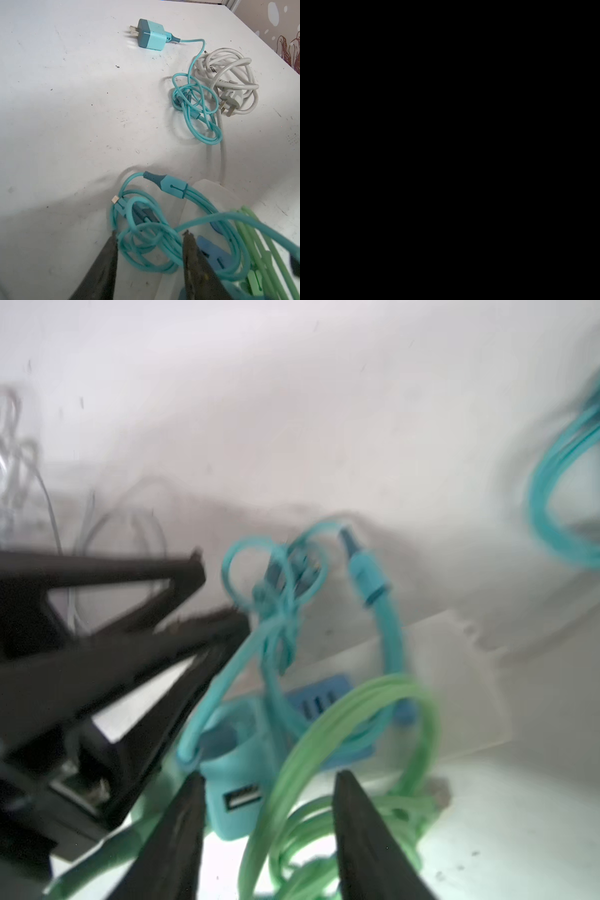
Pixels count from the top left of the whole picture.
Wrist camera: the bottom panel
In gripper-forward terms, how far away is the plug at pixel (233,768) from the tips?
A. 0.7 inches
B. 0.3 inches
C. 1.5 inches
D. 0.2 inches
A.
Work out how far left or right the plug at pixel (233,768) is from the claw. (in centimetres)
Left: 1.2 centimetres.
